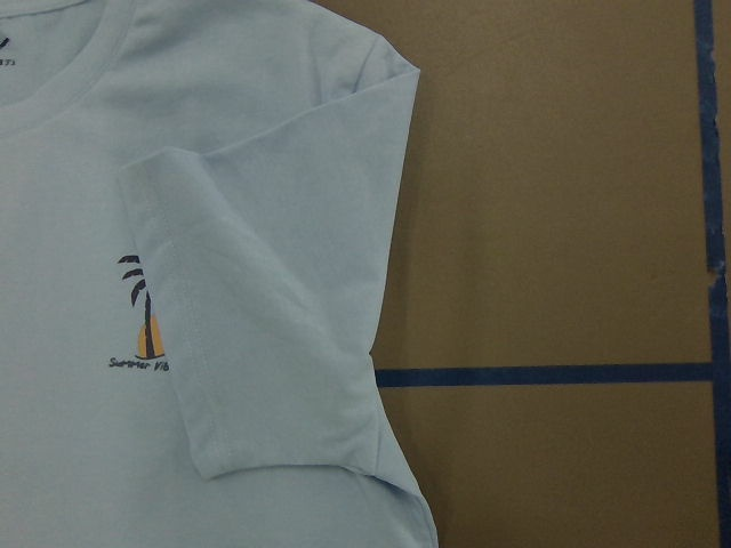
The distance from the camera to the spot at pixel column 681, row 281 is 284 millimeters.
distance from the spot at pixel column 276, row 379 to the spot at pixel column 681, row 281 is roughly 225 millimeters
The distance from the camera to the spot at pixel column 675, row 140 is 289 millimeters.
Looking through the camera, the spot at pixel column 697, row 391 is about 281 millimeters away.
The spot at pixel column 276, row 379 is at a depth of 287 millimeters.
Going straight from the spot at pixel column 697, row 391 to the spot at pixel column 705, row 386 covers 5 millimeters.
